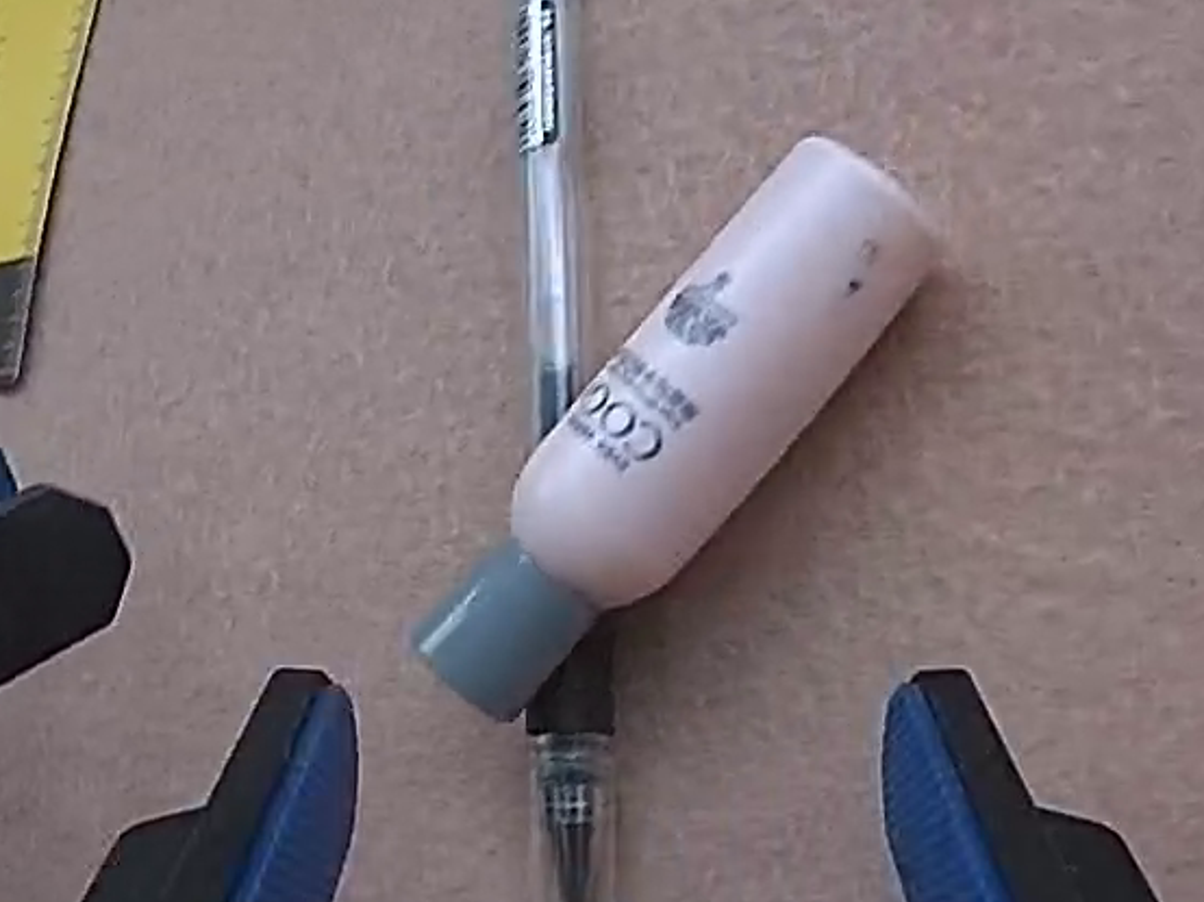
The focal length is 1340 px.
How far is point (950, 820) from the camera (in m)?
0.097
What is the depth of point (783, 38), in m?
0.168
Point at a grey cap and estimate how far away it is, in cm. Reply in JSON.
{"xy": [503, 629], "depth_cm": 14.1}
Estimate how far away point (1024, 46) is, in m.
0.151
